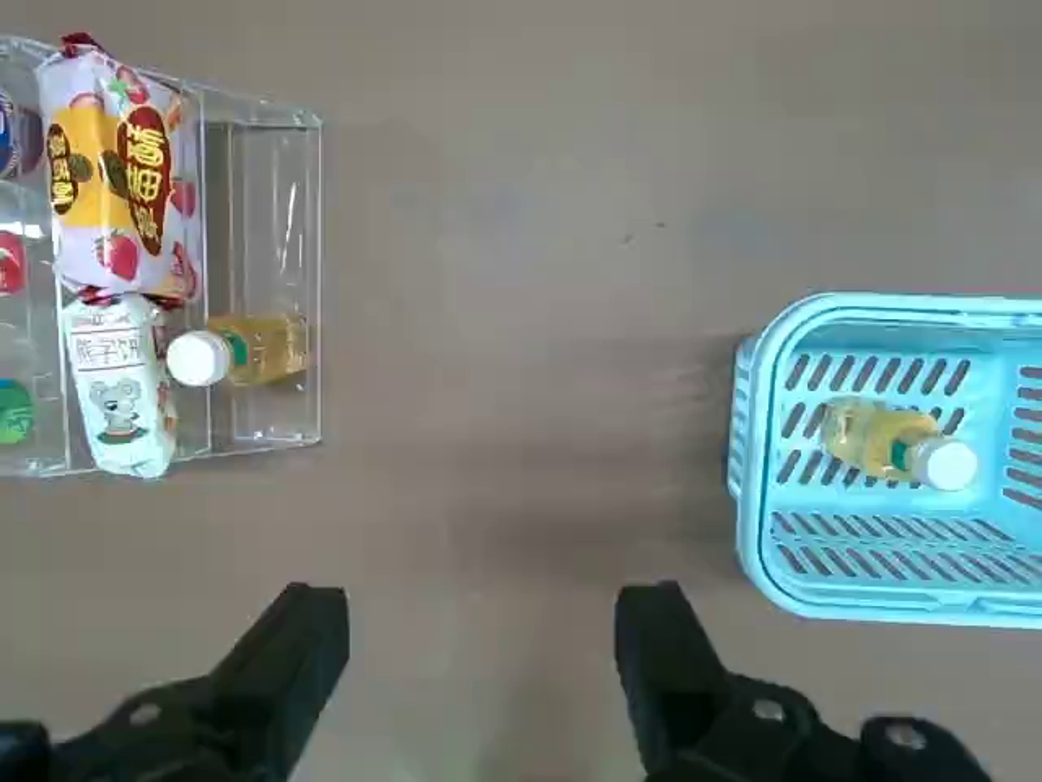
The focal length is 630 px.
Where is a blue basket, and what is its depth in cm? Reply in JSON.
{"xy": [880, 562], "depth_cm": 50.7}
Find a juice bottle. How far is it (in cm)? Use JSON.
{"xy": [896, 445], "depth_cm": 49.7}
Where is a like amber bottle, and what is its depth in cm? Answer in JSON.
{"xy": [246, 349], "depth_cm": 51.0}
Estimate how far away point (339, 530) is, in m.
0.65
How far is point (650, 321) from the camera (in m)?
0.61
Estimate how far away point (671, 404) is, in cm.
61.9
